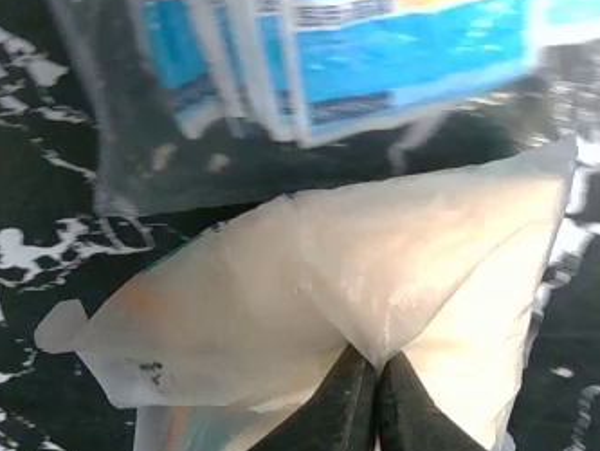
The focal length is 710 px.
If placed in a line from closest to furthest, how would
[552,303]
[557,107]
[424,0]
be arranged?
[424,0] < [557,107] < [552,303]

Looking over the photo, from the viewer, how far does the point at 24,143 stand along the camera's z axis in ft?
0.514

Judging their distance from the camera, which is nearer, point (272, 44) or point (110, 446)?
point (272, 44)

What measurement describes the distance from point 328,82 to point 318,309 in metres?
0.042

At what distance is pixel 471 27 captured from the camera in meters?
0.129

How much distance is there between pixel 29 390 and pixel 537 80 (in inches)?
5.96

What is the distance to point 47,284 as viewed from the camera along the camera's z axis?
0.176 metres

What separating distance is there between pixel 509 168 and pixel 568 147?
0.055 feet

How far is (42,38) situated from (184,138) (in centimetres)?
3.2

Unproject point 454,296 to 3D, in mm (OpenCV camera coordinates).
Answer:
(31, 14, 138)

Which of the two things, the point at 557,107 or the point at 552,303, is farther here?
the point at 552,303

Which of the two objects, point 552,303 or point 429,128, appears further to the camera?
point 552,303

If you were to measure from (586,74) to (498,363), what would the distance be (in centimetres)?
6.3

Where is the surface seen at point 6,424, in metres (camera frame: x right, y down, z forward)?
(-0.081, 0.055, 0.203)

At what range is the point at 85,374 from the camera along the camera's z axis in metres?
0.192

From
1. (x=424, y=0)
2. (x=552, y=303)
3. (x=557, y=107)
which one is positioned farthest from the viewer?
(x=552, y=303)

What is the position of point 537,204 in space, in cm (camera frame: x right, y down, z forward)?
(4.6, -0.4, 13.4)

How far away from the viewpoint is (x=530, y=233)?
0.447ft

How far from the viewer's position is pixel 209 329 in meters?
0.144

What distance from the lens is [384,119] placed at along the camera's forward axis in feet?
0.464

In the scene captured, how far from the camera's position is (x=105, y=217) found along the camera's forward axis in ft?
0.544

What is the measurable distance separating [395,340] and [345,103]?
0.150 ft

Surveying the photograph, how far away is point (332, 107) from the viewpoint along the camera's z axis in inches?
5.39
